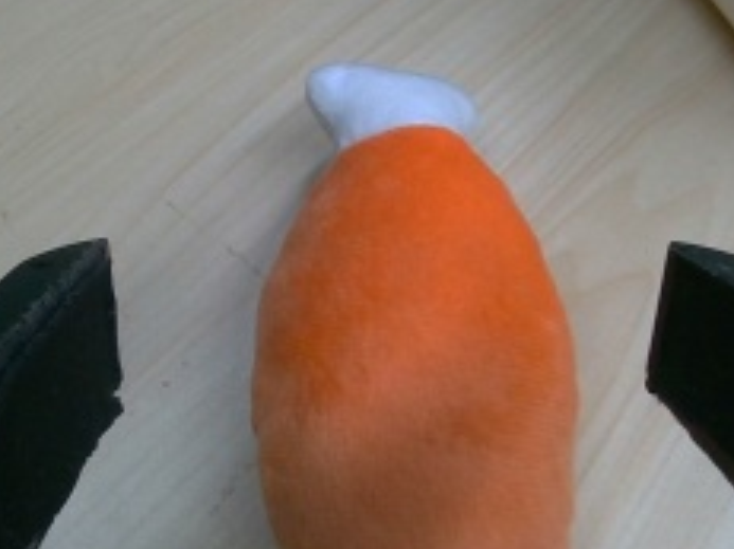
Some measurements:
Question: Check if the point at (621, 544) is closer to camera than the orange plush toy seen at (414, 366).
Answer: No

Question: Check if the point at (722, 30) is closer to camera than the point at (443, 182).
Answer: No

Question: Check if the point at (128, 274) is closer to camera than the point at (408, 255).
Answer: No

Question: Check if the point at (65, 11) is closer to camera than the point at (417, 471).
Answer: No

